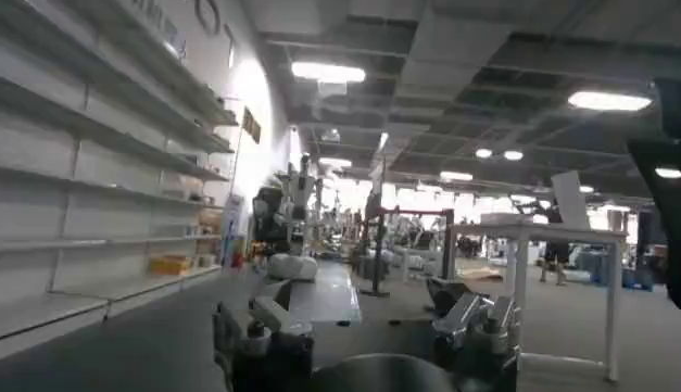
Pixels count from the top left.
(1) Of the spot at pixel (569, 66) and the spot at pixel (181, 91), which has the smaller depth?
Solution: Should be the spot at pixel (181, 91).
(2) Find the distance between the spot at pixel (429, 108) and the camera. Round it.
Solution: About 7.5 m from the camera.
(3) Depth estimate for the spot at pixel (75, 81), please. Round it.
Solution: It's about 2.1 m away.
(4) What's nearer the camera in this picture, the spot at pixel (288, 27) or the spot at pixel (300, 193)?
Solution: Going with the spot at pixel (300, 193).
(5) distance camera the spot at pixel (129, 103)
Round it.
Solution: It's roughly 2.5 m from the lens.
